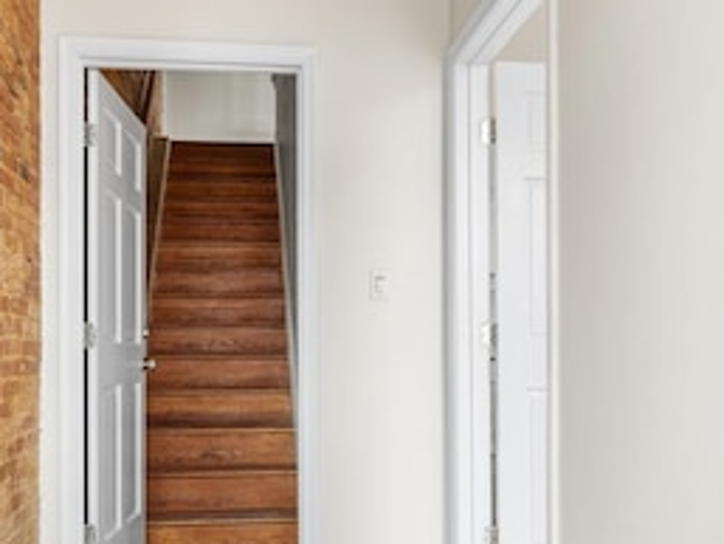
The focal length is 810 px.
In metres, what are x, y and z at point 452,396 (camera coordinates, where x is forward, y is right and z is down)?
(2.85, 0.32, 0.45)

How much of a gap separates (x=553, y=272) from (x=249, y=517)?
228cm

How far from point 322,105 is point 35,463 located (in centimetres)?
161

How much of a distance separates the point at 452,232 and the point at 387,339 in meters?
0.44

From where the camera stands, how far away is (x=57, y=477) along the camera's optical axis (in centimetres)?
270

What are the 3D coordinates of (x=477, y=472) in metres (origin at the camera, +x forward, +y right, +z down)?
(2.80, 0.41, 0.71)

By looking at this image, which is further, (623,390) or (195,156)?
(195,156)

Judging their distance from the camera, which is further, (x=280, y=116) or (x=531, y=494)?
(x=280, y=116)

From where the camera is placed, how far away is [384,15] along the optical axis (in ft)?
10.1

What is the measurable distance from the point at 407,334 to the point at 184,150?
12.6ft

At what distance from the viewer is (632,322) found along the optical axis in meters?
1.64

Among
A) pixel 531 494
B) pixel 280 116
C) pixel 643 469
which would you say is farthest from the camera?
pixel 280 116

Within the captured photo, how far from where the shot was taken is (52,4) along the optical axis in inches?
114

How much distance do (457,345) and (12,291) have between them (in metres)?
1.48

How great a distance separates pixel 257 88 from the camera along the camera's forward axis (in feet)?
23.5

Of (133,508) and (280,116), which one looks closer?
(133,508)

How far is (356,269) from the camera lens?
9.65 ft

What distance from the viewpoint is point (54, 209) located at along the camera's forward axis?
9.23 ft

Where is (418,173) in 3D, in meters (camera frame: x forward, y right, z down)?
(3.02, 0.20, -0.34)

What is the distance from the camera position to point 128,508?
318cm

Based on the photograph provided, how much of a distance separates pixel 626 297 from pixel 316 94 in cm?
163

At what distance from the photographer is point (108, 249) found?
305cm

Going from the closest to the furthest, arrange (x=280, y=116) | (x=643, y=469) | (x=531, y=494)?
(x=643, y=469) → (x=531, y=494) → (x=280, y=116)
